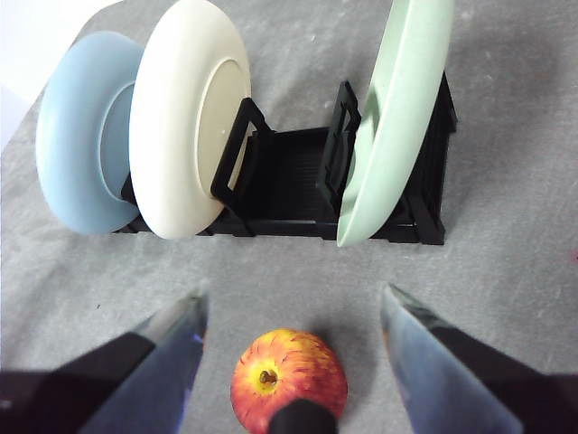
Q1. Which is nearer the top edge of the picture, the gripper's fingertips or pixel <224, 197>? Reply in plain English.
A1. Pixel <224, 197> is nearer the top of the picture than the gripper's fingertips.

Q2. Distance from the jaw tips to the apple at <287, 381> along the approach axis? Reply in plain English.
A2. The axial distance from the jaws to the apple at <287, 381> is 78 mm.

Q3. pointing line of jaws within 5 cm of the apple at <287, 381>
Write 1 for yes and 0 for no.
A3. 0

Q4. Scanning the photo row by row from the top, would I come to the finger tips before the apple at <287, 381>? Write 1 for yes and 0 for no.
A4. 1.

